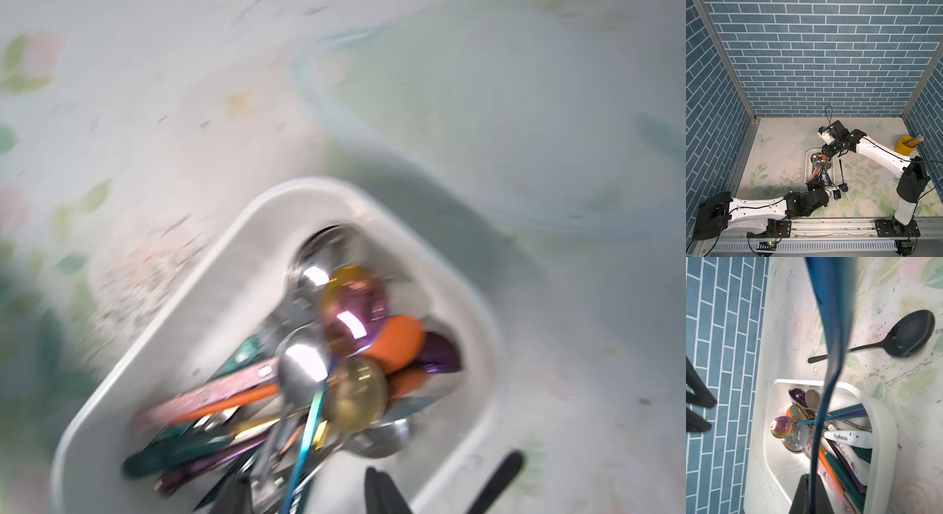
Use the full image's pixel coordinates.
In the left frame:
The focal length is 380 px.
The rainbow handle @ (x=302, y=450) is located 14.4 cm from the end effector's fingertips.
